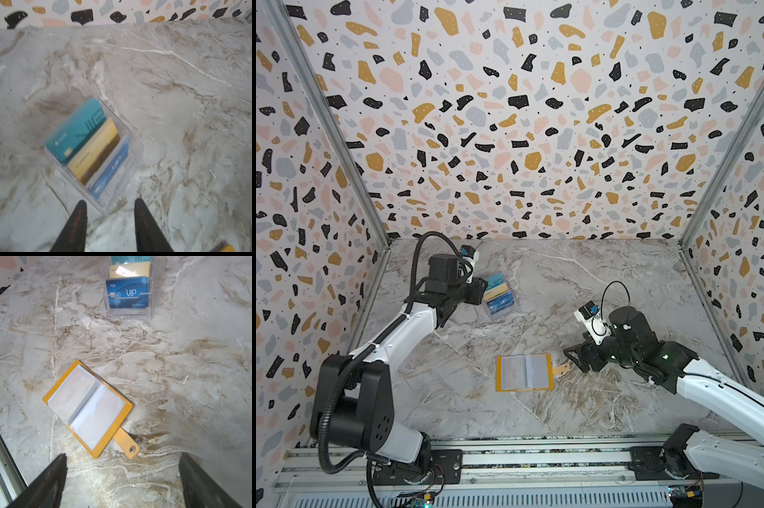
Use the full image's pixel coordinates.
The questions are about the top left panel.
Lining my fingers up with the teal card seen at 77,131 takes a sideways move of 42 mm to the left.
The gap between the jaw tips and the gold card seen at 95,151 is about 119 mm.
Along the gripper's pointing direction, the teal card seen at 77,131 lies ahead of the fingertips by 117 mm.
